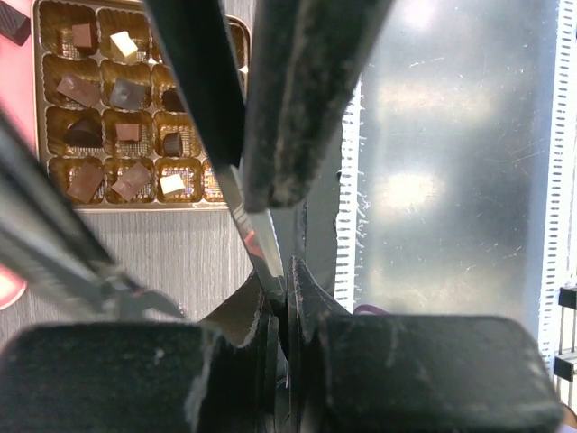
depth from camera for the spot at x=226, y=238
398 millimeters

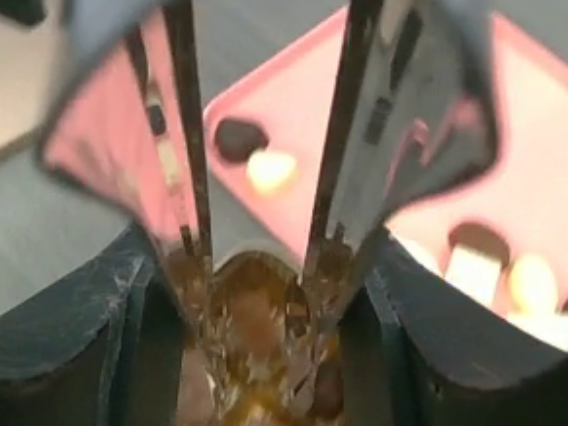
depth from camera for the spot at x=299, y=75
495 millimeters

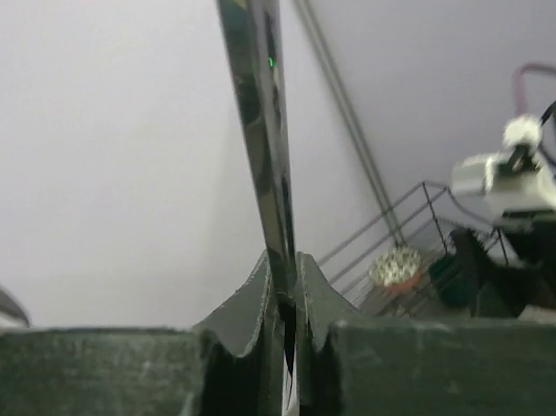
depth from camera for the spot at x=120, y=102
694 millimeters

